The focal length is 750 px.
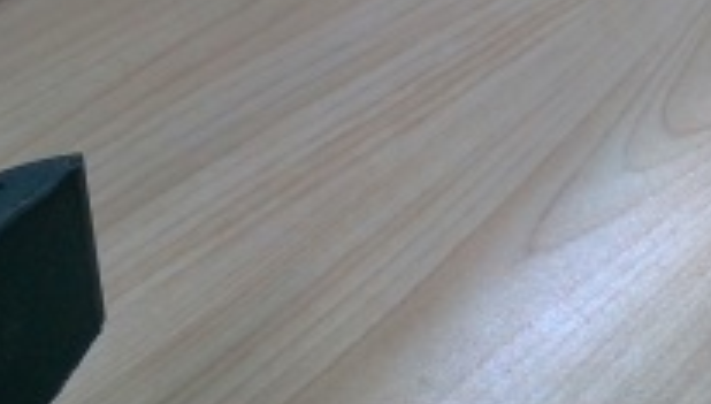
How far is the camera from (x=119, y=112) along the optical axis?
0.619 ft

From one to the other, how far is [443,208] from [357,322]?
0.030 m

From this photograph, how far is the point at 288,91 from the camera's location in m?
0.184

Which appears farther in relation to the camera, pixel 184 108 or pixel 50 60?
pixel 50 60

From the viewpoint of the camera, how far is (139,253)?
156 mm

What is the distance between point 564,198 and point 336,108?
0.191ft

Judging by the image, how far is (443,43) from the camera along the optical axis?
0.616 ft

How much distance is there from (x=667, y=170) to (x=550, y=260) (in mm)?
33

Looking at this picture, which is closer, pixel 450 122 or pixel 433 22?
pixel 450 122

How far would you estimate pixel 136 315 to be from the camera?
145mm

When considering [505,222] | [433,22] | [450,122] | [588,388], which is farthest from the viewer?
[433,22]

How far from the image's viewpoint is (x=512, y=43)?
0.184 meters

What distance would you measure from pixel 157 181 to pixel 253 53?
0.156ft

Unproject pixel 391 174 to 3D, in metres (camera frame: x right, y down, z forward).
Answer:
(0.008, -0.006, 0.160)

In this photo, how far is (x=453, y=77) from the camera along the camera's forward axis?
0.584 feet

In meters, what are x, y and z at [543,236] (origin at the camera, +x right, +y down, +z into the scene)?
(0.036, 0.006, 0.143)

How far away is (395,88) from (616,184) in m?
0.058

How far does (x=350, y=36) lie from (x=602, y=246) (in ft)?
0.297

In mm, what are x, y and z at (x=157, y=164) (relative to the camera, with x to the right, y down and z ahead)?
(-45, -9, 173)

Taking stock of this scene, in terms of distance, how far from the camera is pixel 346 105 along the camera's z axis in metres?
0.177

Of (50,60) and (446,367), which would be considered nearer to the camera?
(446,367)

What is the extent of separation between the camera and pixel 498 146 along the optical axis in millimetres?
161

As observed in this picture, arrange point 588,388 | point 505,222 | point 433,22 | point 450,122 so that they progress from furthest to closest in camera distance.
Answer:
point 433,22 > point 450,122 > point 505,222 > point 588,388
